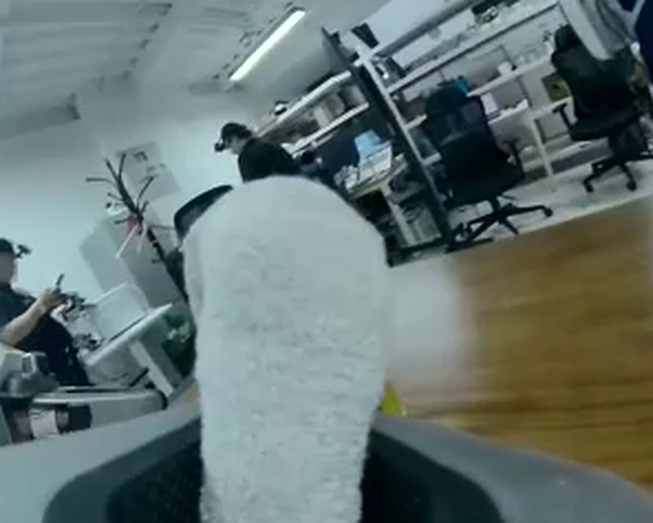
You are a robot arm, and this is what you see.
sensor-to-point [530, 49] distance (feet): 8.2
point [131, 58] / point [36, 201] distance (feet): 5.4
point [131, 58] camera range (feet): 8.4
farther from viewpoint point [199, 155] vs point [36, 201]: point [199, 155]
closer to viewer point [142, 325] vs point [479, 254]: point [479, 254]
